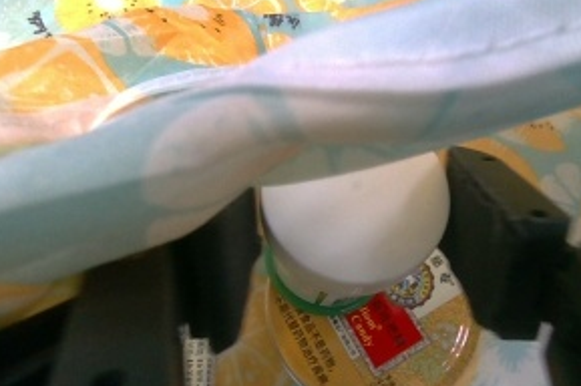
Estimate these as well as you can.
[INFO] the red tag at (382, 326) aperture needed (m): 0.018
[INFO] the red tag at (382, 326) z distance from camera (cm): 13.7
